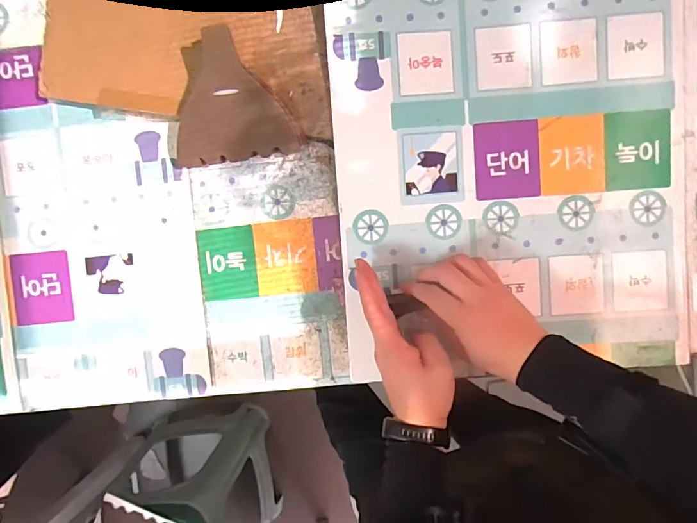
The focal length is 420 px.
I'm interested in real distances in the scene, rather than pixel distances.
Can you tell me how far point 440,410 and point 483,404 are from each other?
0.280 meters

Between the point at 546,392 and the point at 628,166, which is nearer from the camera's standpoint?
the point at 546,392

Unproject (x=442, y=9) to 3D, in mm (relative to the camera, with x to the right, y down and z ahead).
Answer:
(103, -274, 461)

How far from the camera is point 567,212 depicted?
0.476m

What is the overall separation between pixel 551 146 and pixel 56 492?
75.78 inches

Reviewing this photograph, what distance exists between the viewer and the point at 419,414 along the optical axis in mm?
403

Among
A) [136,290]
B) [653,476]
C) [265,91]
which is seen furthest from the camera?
[136,290]

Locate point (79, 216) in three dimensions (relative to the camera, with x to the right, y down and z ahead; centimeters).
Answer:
(-31.6, -5.2, 49.8)

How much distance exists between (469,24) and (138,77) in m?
0.371

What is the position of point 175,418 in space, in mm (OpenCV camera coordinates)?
(-552, 501, 1353)

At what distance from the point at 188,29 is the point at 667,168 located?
1.817 feet

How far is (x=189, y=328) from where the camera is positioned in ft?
1.654

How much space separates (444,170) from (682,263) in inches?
11.24

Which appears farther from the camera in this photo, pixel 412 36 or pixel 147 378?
pixel 147 378

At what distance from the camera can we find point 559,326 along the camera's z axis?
1.590ft

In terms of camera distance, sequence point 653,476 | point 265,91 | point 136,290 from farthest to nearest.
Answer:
point 136,290 → point 265,91 → point 653,476

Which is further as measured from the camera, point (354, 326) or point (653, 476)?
point (354, 326)

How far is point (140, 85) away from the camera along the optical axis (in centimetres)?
47.8

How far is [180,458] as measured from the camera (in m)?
1.342

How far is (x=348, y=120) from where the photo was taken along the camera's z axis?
471 millimetres

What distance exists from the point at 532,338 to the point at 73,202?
52.9 cm

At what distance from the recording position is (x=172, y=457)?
1.329 metres

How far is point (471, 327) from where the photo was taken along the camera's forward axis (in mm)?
417
